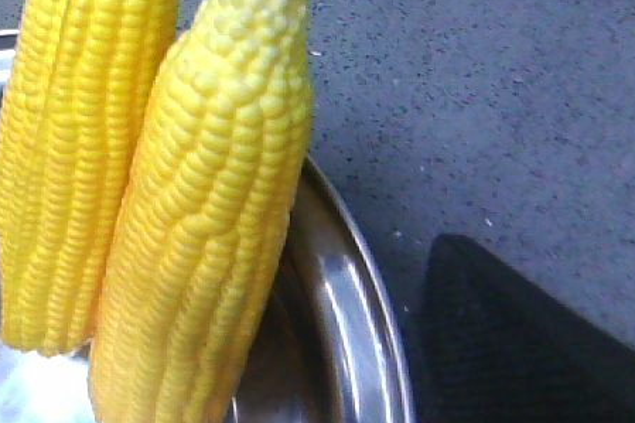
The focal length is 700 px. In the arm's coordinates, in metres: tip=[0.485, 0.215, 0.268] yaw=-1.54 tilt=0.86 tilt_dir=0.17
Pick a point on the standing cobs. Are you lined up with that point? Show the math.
Standing cobs: at (204, 215)
Spot straight below the gripper: (276, 384)
Error right in the picture ≈ -0.010 m
Error up in the picture ≈ 0.027 m
Picture right, in the arm's axes = (cos(yaw), sin(yaw)) = (cos(-1.54), sin(-1.54)) = (0.031, -1.000)
Picture up, in the arm's axes = (-sin(yaw), cos(yaw)) = (1.000, 0.031)
Move = error right × picture right + error up × picture up = -0.010 × (0.031, -1.000) + 0.027 × (1.000, 0.031) = (0.027, 0.011) m
New position = tip + move = (0.485, 0.215) + (0.027, 0.011) = (0.512, 0.226) m
Distance to move = √(0.027² + 0.011²) = 0.029 m
Lined up (within 0.02 m)? 0.029 ≥ 0.02, so no
